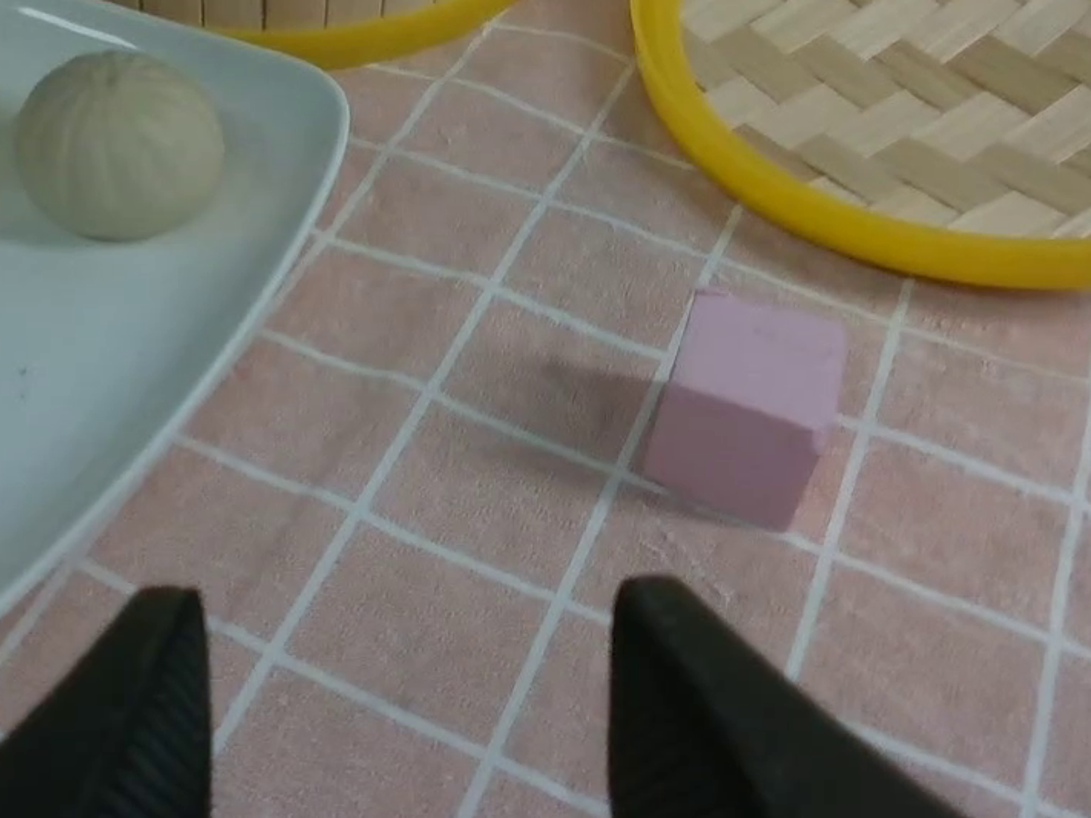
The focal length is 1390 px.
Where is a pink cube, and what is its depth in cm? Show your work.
Pixel: (746, 410)
Edge pixels: (714, 509), (781, 309)
Size in the image = sqrt((781 - 714)^2 + (509 - 309)^2) = 211 px
Actual size: about 4.7 cm
Depth = focal length * actual size / size in the image = 1390 * 4.7 / 211 = 31.0 cm
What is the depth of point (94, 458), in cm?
30.8
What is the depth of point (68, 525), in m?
0.279
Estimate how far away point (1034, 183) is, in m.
0.377
